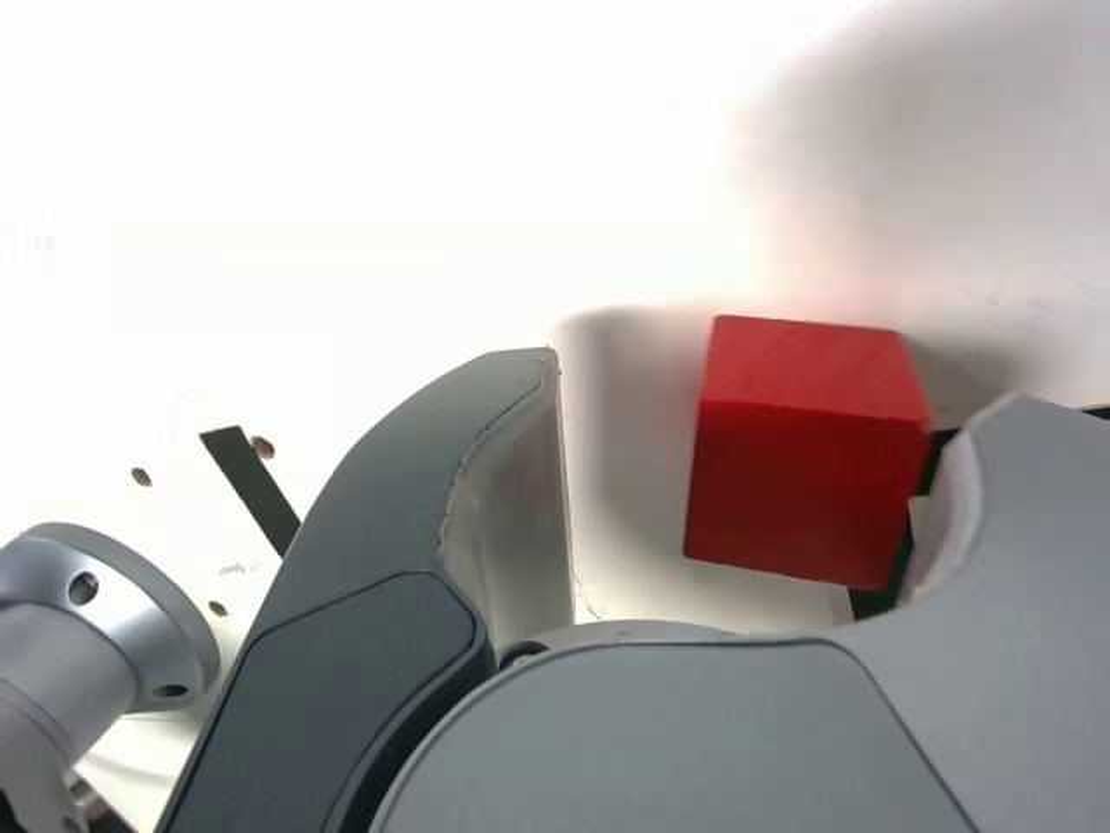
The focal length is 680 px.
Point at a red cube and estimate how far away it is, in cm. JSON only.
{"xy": [810, 450], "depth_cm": 12.5}
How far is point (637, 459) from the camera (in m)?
0.183
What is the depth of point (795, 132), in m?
0.134
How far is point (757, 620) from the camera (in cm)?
20.0
